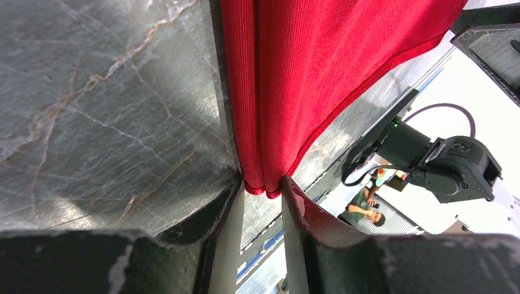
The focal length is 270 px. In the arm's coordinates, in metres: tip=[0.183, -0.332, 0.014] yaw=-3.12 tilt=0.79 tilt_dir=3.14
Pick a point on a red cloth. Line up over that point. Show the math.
Red cloth: pixel (347, 48)
Going straight down, the gripper lands at: (260, 180)
Offset right in the image ≈ 0.068 m
Offset up in the image ≈ 0.052 m
Image right, in the arm's axes = (cos(yaw), sin(yaw)) = (cos(-3.12), sin(-3.12)) = (-1.000, -0.022)
Image up, in the arm's axes = (-sin(yaw), cos(yaw)) = (0.022, -1.000)
Move = offset right × image right + offset up × image up = 0.068 × (-1.000, -0.022) + 0.052 × (0.022, -1.000) = (-0.067, -0.053) m
Goal = tip + move = (0.183, -0.332) + (-0.067, -0.053) = (0.116, -0.385) m
Distance to move = √((-0.067)² + (-0.053)²) = 0.085 m
Lined up already (within 0.02 m)? 0.085 ≥ 0.02, so no
